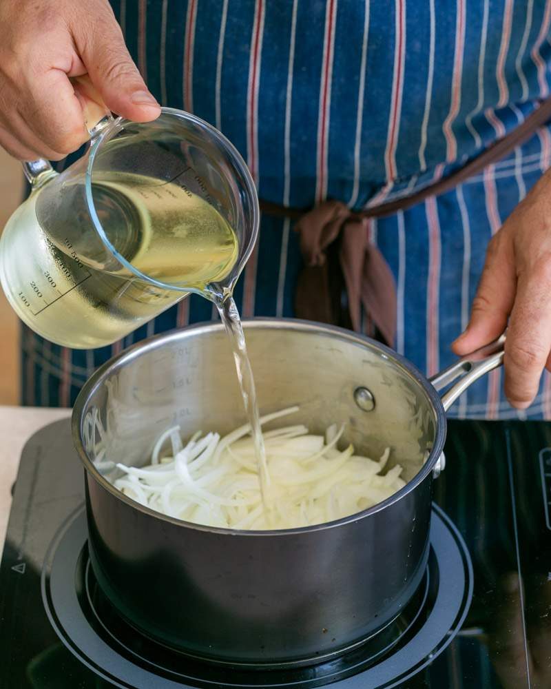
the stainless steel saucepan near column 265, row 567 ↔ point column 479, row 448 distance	0.251 m
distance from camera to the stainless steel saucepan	0.694 m
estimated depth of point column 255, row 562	0.692 m
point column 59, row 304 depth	0.765 m
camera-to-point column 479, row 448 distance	0.901 m
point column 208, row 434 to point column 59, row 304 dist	0.182 m
